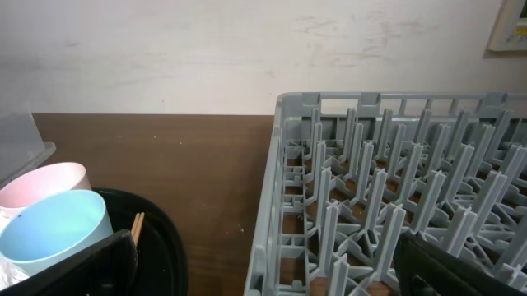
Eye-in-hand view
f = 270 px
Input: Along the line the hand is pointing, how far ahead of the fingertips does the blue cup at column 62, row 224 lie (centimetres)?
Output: Approx. 12.7 cm.
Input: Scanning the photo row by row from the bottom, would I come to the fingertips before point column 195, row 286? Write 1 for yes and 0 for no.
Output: 0.
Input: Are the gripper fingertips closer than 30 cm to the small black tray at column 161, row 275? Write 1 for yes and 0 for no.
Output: 1
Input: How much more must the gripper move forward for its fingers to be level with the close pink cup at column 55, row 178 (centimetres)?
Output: Approx. 18.7 cm.
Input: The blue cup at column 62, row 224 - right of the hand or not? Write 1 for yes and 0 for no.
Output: 0
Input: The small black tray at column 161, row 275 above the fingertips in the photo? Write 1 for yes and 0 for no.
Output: 0.
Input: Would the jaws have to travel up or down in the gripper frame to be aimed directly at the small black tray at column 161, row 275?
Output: In the gripper frame, pointing straight at the small black tray at column 161, row 275 requires the gripper to move down.
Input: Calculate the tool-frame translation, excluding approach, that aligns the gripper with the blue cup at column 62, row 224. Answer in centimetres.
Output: The alignment correction needed for the blue cup at column 62, row 224 in the gripper's own frame is 19.1 cm to the left and 10.3 cm down.
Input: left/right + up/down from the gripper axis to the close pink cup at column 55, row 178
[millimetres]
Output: In gripper coordinates, pointing the fingers straight at the close pink cup at column 55, row 178 calls for a shift of 236 mm to the left and 87 mm down.
